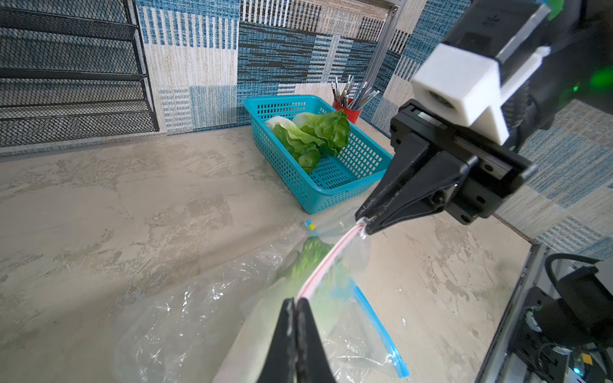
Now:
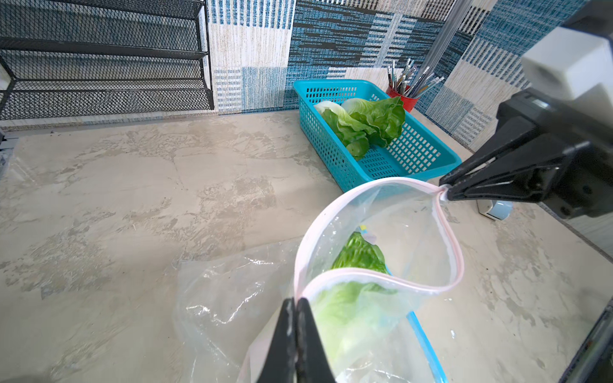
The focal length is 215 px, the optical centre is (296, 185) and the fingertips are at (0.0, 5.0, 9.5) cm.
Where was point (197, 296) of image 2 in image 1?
[144, 334]
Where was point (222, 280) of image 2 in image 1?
[175, 311]
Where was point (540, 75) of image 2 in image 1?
[430, 97]
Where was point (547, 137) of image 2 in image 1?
[442, 155]
